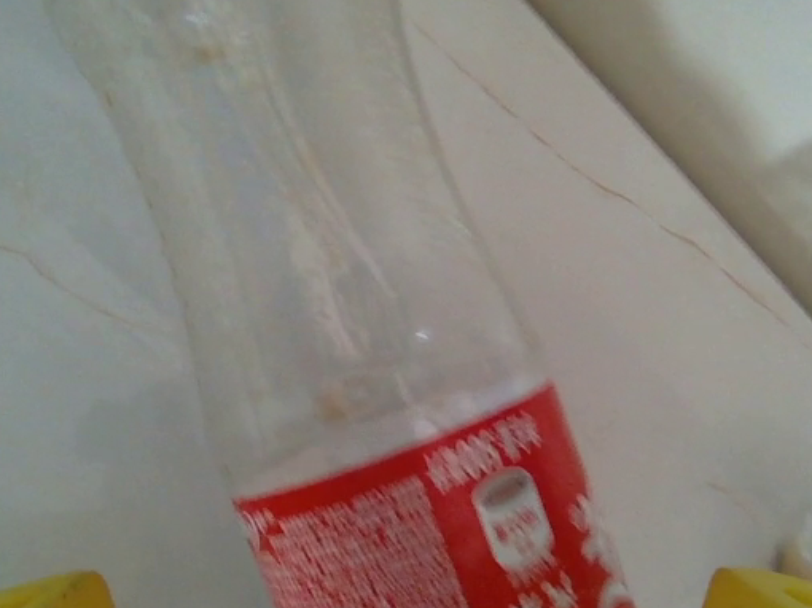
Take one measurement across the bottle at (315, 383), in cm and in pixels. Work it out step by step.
Real span ≈ 7.9 cm
Endpoints: (207, 424), (513, 310)
Span in pixels = √((513 - 207)² + (424 - 310)²) = 327 px
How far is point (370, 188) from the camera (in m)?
0.150
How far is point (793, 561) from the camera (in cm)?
18.3
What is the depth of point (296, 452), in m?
0.092
